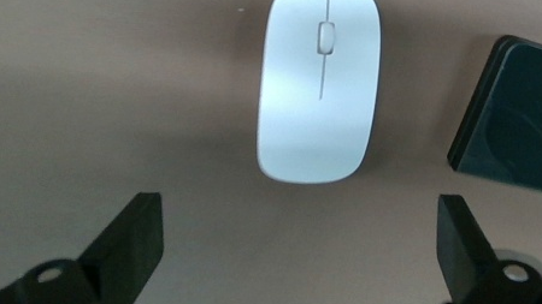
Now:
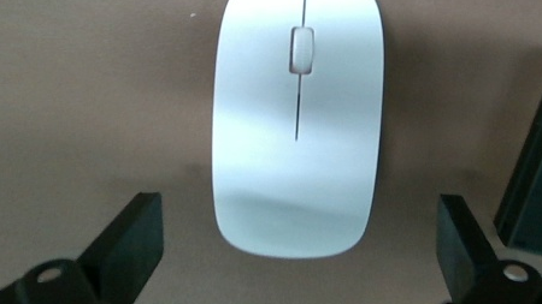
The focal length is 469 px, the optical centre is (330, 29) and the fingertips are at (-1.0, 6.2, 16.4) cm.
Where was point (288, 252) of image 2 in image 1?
[306, 179]
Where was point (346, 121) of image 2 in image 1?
[355, 87]
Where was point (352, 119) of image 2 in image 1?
[359, 86]
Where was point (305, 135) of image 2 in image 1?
[326, 96]
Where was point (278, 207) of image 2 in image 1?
[304, 147]
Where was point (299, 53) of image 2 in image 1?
[324, 40]
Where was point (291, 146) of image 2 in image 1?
[316, 104]
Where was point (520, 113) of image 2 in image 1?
[467, 80]
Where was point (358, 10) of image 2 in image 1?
[364, 11]
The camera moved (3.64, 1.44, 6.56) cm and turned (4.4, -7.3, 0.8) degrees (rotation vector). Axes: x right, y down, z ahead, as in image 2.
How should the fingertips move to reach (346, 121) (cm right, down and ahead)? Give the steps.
In image 1: (355, 87)
Lens distortion: small
Without the rotation = (355, 87) rotated by (-4.4, 7.3, -0.8) degrees = (417, 124)
Disparity in x = 417 - 346 = 71 px
Pixels from centre = 417 - 330 = 87 px
Depth = (focal length * move right - pixels from centre * move ahead) / disparity = (469 * 3.64 - 87 * 6.56) / 71 = (1707.16 - 570.72) / 71 = 1136.44 / 71 = 16.0 cm
Right of the camera = (x - centre x) * depth / focal length = (346 - 330) * 16.0 / 469 = 0.5 cm
Down from the camera = (y - centre y) * depth / focal length = (121 - 29) * 16.0 / 469 = 3.1 cm
From the fingertips = (right, down, depth) - fingertips = (0.5, 3.1, 16.0) - (-1.0, 6.2, 16.4) = (1.5, -3.1, -0.4) cm
Between the fingers? no
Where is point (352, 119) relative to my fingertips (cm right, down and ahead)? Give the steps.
In image 1: (359, 86)
Lens distortion: small
Without the rotation = (359, 86) rotated by (-4.4, 7.3, -0.8) degrees = (422, 123)
Disparity in x = 422 - 352 = 70 px
Pixels from centre = 422 - 330 = 92 px
Depth = (focal length * move right - pixels from centre * move ahead) / disparity = (469 * 3.64 - 92 * 6.56) / 70 = (1707.16 - 603.52) / 70 = 1103.64 / 70 = 15.8 cm
Right of the camera = (x - centre x) * depth / focal length = (352 - 330) * 15.8 / 469 = 0.7 cm
Down from the camera = (y - centre y) * depth / focal length = (119 - 29) * 15.8 / 469 = 3.0 cm
From the fingertips = (right, down, depth) - fingertips = (0.7, 3.0, 15.8) - (-1.0, 6.2, 16.4) = (1.7, -3.2, -0.6) cm
Between the fingers? no
